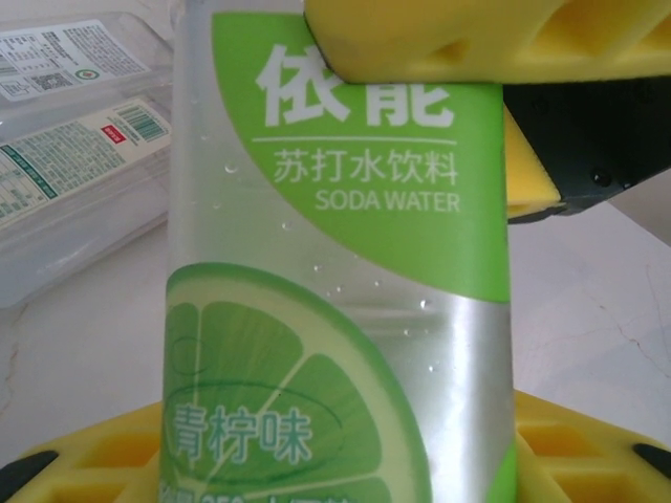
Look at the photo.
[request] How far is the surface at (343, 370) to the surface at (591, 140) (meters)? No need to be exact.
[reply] roughly 0.11 m
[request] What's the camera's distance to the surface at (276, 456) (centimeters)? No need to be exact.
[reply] roughly 5 cm
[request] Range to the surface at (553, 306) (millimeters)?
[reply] roughly 349 mm
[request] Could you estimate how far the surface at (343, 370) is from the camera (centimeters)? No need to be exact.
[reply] roughly 5 cm
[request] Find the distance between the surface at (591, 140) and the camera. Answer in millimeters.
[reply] roughly 118 mm
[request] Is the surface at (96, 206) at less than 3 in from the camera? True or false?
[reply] false
